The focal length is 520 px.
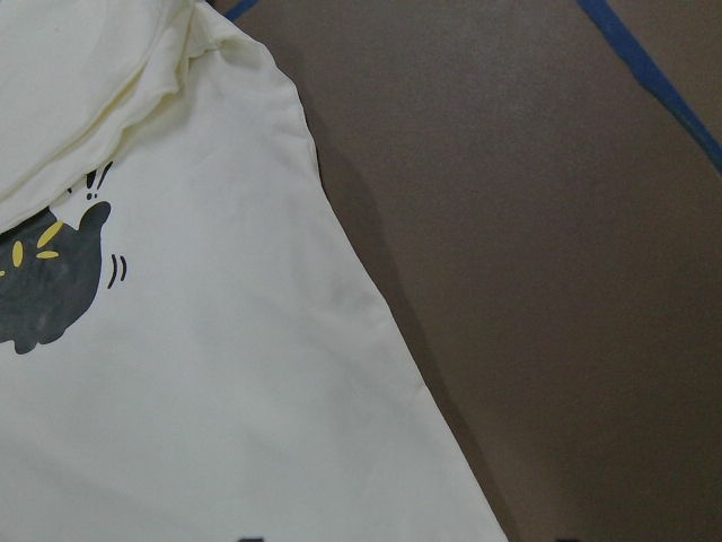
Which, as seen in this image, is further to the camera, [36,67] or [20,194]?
[36,67]

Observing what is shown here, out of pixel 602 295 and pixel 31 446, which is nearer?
pixel 602 295

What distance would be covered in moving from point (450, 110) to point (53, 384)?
29.3 cm

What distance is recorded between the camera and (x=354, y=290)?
0.257 metres

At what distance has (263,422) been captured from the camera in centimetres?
26.5

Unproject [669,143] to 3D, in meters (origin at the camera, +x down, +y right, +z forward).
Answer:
(-0.053, 0.131, 0.222)

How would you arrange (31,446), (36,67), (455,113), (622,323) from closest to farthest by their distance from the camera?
(622,323) < (455,113) < (31,446) < (36,67)

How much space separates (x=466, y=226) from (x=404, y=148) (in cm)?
5.5

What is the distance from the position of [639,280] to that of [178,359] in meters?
0.236

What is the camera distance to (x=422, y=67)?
0.909 ft

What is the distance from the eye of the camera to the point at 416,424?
0.232 metres

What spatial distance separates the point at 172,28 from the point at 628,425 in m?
0.339

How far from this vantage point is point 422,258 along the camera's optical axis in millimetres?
255

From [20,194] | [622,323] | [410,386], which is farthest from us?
[20,194]

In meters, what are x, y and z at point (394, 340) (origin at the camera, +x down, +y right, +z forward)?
(0.033, 0.015, 0.244)

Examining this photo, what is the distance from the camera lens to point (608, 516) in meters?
0.202

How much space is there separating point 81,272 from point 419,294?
0.230 metres

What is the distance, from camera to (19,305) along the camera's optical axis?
0.360 meters

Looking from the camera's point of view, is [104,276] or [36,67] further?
[36,67]

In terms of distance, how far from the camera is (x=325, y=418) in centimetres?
25.2

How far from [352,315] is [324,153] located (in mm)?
96

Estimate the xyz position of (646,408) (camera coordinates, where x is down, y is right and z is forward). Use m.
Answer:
(0.055, 0.112, 0.205)

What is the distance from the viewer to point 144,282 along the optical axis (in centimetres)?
31.7
